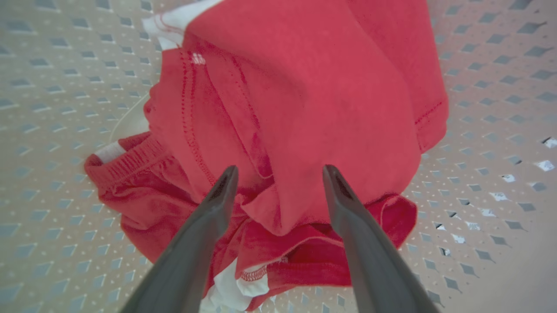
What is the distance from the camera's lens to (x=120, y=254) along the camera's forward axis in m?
0.15

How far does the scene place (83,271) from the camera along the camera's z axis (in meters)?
0.13

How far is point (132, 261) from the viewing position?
15.8 centimetres

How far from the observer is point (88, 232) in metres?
0.14

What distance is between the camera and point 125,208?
0.15m

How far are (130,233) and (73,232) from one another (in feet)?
0.14

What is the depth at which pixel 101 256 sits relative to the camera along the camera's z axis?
5.50 inches

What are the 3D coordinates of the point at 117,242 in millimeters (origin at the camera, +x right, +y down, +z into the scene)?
(-120, 68, 154)

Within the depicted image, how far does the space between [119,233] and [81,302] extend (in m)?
0.05

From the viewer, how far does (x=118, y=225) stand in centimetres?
15.9

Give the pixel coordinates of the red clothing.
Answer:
(304,108)

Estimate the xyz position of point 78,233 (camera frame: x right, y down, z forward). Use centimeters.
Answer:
(-12.6, 5.2, 12.8)

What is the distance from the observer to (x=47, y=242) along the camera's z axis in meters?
0.11
